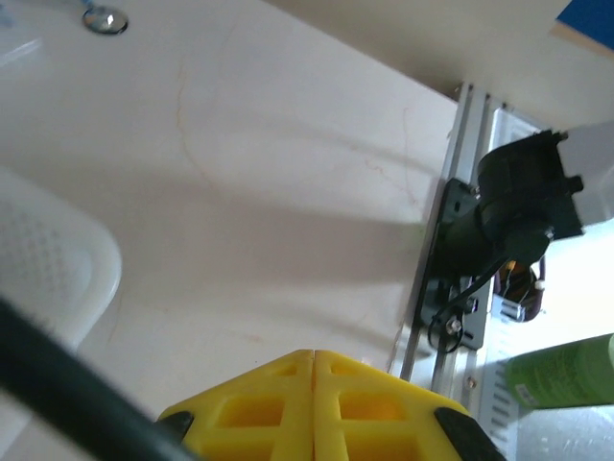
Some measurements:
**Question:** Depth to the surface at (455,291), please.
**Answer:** 37.8 centimetres

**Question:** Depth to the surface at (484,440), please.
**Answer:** 5.5 centimetres

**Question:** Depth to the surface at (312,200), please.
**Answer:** 39.1 centimetres

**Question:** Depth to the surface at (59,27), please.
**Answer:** 40.6 centimetres

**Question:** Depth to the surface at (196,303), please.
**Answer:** 30.9 centimetres

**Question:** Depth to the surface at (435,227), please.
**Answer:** 42.0 centimetres

